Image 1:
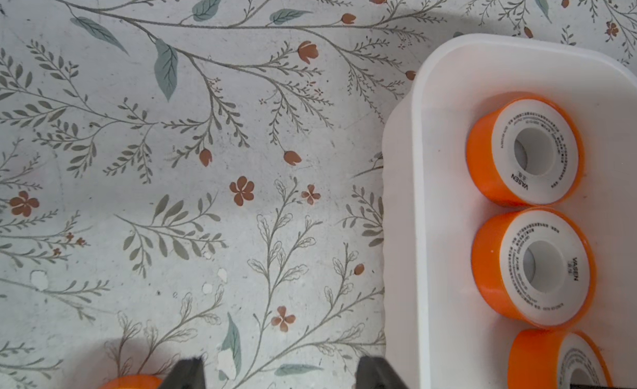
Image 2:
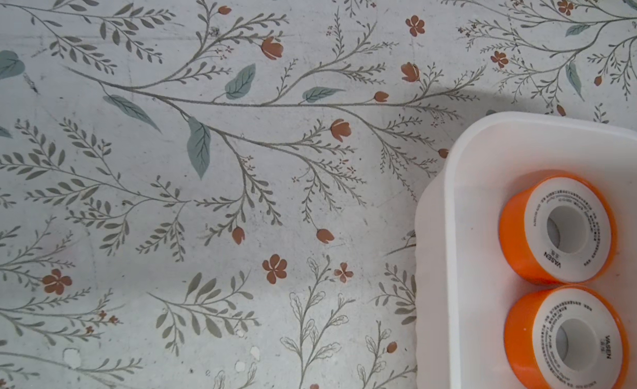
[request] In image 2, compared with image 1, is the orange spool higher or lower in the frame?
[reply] Lower.
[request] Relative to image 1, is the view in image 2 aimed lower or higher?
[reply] Higher.
